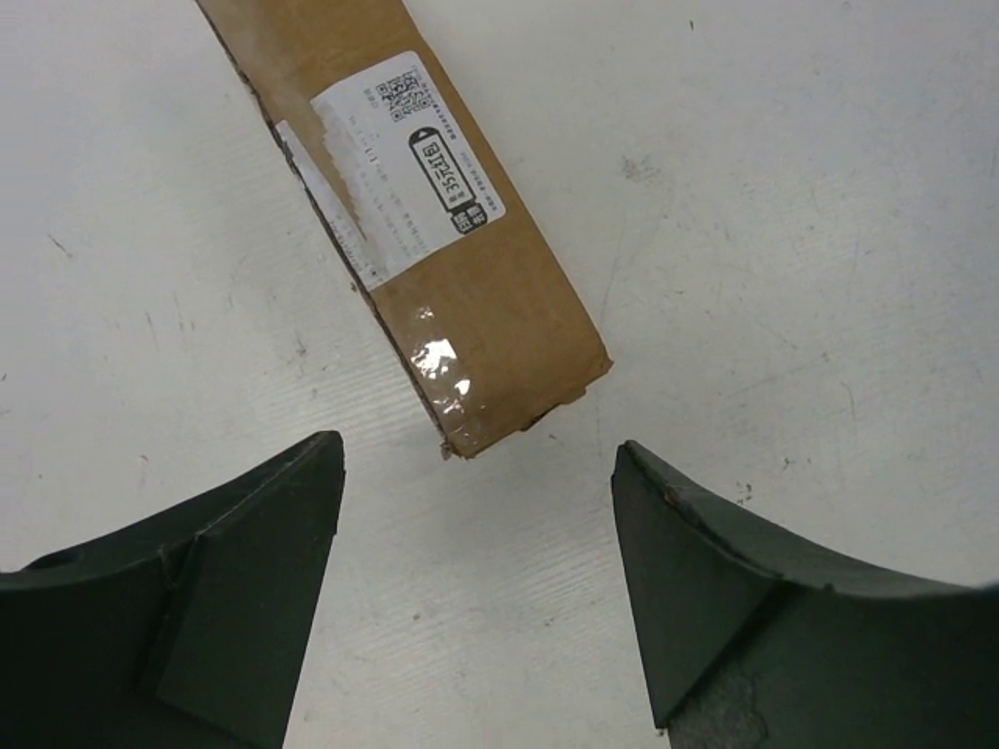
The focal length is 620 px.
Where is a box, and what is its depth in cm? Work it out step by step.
Position in the image: (473, 300)
Endpoints: (329, 232), (488, 144)
Apparent span = √((488 − 329)² + (232 − 144)²) = 182 px
Real span ≈ 7.0 cm
Distance from the camera = focal length × real span / apparent span = 620 × 7.0 / 182 = 23.8 cm
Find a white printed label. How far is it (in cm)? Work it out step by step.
Position in the image: (422, 191)
Endpoints: (343, 82), (436, 250)
Apparent span = √((436 − 343)² + (250 − 82)²) = 192 px
Real span ≈ 7.5 cm
Distance from the camera = focal length × real span / apparent span = 620 × 7.5 / 192 = 24.2 cm
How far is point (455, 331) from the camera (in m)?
0.230
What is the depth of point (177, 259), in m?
0.305
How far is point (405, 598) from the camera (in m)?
0.297
